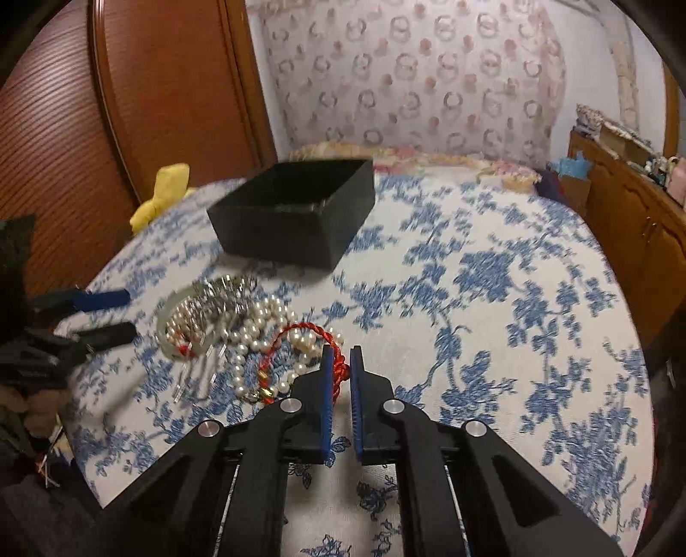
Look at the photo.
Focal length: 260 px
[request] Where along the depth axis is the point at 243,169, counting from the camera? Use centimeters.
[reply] 120.2
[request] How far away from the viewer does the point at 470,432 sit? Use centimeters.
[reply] 6.2
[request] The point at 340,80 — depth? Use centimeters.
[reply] 157.6
